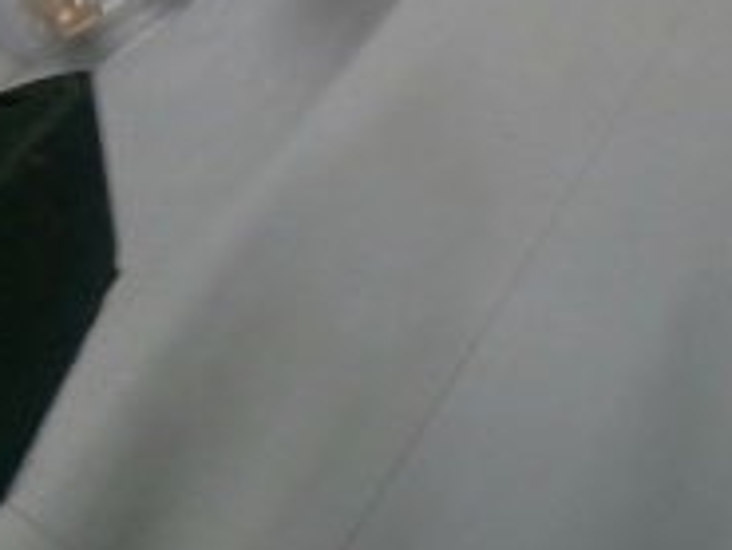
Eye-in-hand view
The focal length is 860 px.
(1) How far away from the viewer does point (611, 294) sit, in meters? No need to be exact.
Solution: Roughly 0.15 m
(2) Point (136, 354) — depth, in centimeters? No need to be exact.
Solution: Roughly 14 cm
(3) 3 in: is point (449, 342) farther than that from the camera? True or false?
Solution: True
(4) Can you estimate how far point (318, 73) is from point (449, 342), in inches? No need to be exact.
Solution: Roughly 2 in
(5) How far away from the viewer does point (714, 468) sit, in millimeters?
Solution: Roughly 146 mm
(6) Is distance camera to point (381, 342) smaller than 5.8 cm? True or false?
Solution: False
